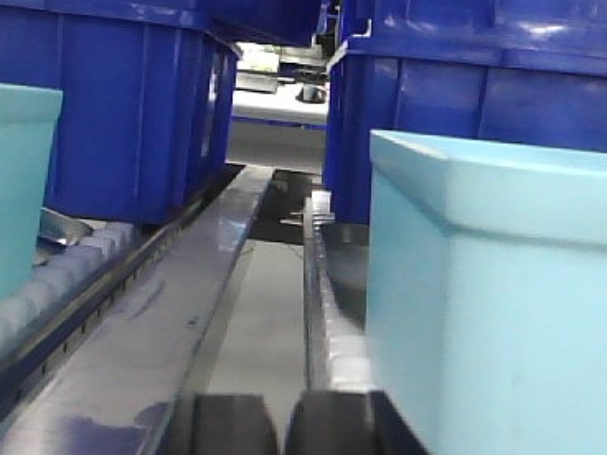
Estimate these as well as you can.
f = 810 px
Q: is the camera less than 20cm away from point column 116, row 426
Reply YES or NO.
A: NO.
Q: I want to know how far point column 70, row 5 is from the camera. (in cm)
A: Somewhere near 58.9cm.
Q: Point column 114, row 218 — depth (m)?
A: I'd estimate 0.632m.
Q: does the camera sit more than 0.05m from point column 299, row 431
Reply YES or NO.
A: YES.
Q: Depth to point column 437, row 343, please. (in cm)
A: Its depth is about 24.0cm.
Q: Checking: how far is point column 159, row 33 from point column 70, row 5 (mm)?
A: It's about 66mm.
